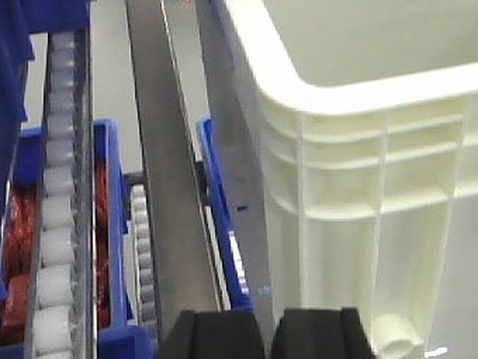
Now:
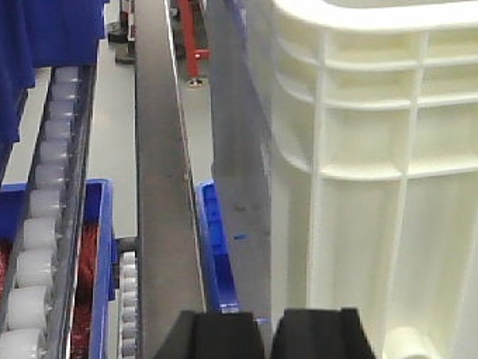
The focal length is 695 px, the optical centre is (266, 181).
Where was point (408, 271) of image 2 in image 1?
[388, 275]
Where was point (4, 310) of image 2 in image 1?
[35, 289]
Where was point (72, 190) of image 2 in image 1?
[82, 163]
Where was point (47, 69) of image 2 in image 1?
[43, 33]
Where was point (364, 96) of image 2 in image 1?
[339, 155]
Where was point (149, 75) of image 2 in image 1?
[144, 37]
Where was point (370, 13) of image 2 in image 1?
[339, 91]
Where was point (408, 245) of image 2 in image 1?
[386, 258]
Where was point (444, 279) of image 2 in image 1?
[420, 279]
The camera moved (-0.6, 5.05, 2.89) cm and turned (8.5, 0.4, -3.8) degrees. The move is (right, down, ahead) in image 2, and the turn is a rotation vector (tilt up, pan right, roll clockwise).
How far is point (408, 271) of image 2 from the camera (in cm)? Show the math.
Same point in image 1: (388, 275)
Lens distortion: small
Corrected for the turn = (388, 275) rotated by (-8.5, -0.4, 3.8) degrees = (377, 391)
Disparity in y = 391 - 271 = 120 px
Pixels from centre = 391 - 181 = 210 px
Depth = (focal length * move down - pixels from centre * move ahead) / disparity = (695 * 5.05 - 210 * 2.89) / 120 = (3509.75 - 606.9) / 120 = 2902.85 / 120 = 24.2 cm
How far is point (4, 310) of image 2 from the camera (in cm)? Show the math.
Same point in image 1: (35, 289)
Lens distortion: small
Corrected for the turn = (35, 289) rotated by (-8.5, -0.4, 3.8) degrees = (11, 382)
Disparity in y = 382 - 310 = 72 px
Pixels from centre = 382 - 181 = 201 px
Depth = (focal length * move down - pixels from centre * move ahead) / disparity = (695 * 5.05 - 201 * 2.89) / 72 = (3509.75 - 580.89) / 72 = 2928.86 / 72 = 40.7 cm
